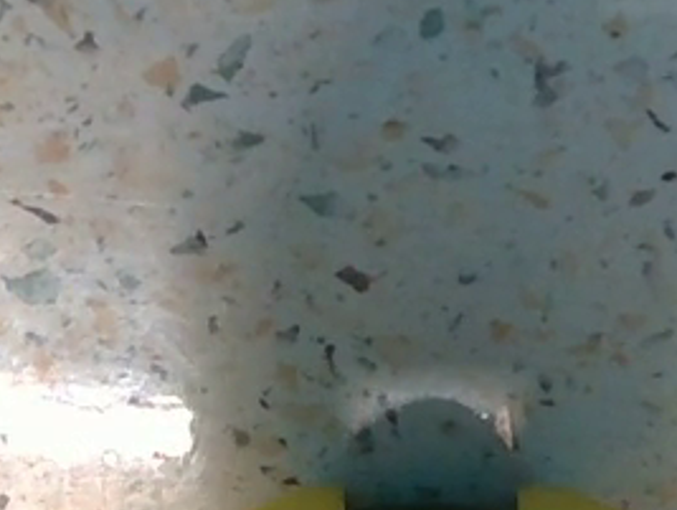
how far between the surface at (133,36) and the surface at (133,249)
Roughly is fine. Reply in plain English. ~2 cm
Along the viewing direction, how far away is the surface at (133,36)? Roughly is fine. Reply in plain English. 8 cm from the camera.
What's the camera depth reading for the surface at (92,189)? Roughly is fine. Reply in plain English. Looks like 8 cm.
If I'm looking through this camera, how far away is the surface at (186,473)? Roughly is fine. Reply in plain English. Its depth is about 10 cm.
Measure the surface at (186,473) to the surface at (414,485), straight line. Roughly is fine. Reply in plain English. Roughly 2 cm in a straight line.
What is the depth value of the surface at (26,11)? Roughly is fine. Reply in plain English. It's roughly 8 cm from the lens.
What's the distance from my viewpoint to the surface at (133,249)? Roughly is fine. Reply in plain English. Looks like 9 cm.
